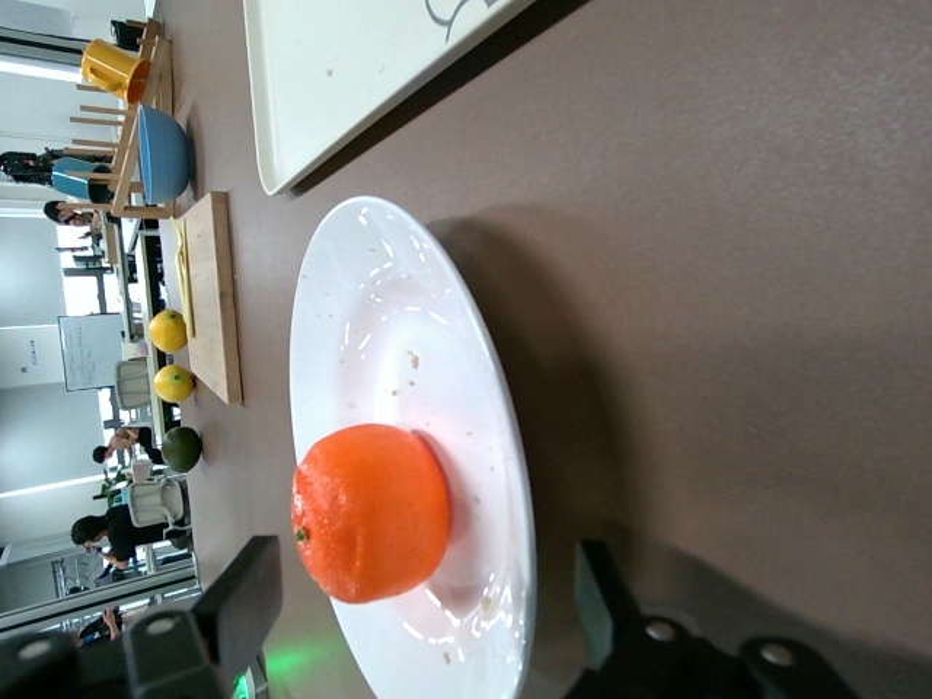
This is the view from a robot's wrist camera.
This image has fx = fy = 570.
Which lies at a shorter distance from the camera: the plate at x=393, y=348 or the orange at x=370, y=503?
the orange
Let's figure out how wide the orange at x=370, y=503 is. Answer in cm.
approx. 6.5 centimetres
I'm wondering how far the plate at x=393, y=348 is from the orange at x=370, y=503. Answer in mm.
approx. 85 millimetres
